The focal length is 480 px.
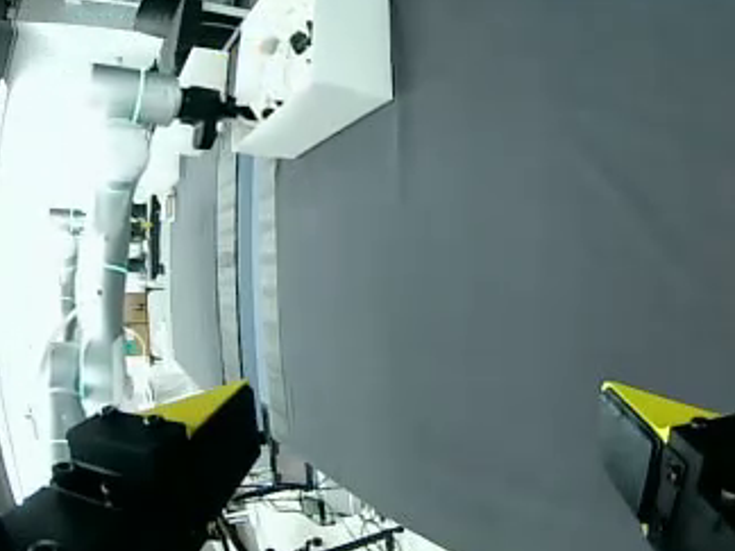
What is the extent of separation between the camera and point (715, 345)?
313 millimetres

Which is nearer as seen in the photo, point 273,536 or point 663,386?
point 663,386

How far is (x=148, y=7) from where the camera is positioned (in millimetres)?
3747

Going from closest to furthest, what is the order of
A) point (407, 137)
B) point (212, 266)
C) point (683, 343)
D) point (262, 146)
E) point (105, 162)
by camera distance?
point (683, 343), point (407, 137), point (105, 162), point (262, 146), point (212, 266)

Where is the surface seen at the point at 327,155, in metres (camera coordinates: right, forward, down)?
(-0.076, 0.863, -0.221)

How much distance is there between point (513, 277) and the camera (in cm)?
50.4

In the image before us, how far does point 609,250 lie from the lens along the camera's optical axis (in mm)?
401

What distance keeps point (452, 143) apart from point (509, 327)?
241mm

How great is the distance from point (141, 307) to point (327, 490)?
306.7 cm

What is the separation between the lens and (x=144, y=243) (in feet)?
12.64

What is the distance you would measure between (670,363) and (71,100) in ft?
16.91

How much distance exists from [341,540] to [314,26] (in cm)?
282.0

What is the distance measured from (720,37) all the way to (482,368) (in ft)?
1.44

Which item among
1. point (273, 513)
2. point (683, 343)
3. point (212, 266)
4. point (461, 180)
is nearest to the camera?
point (683, 343)

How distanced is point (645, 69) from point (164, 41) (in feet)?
15.54

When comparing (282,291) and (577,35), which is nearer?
(577,35)

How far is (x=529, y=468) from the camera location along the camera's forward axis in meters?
0.49

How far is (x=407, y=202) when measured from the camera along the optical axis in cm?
66.3

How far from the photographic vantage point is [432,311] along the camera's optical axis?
2.056 ft

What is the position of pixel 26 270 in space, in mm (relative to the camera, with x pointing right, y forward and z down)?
(-3376, 3812, 74)

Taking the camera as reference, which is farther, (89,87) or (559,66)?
(89,87)

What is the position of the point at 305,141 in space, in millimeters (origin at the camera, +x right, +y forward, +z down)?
(-123, 880, -252)

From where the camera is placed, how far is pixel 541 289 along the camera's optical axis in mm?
473
